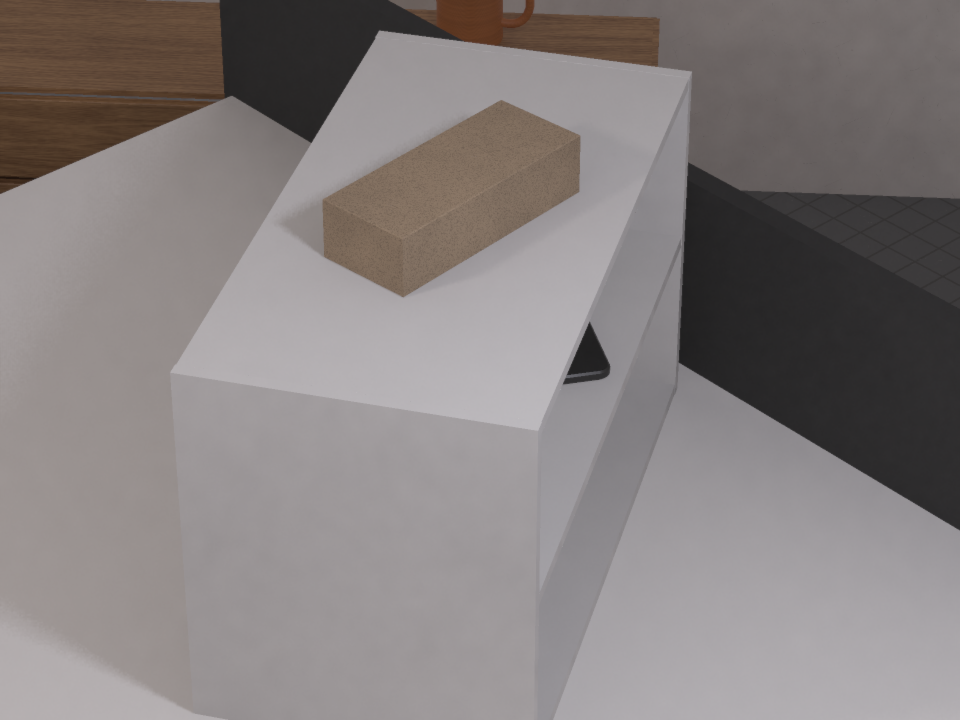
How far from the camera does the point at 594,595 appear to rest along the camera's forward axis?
7.570 feet

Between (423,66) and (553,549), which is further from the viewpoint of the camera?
(423,66)

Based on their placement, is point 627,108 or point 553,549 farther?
point 627,108

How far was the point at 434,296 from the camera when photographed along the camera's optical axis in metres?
2.118

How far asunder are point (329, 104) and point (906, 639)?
835mm

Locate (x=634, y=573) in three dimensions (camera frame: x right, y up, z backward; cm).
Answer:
(11.8, -16.3, -234.5)

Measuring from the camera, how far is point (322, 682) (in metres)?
2.162

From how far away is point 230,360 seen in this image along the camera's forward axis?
2054mm

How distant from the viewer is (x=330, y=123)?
2.311m

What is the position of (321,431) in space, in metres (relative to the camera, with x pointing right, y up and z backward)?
(-0.105, -0.047, -2.036)

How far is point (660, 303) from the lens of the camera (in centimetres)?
249.2

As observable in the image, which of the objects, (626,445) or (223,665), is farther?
(626,445)

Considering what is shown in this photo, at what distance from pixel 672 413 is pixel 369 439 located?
21.26 inches

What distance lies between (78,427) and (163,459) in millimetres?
85

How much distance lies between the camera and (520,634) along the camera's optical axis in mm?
2089

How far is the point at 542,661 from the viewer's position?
2.245m

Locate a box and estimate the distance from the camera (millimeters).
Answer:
(451, 197), 2131 millimeters

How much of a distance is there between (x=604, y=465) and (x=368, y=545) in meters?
0.403
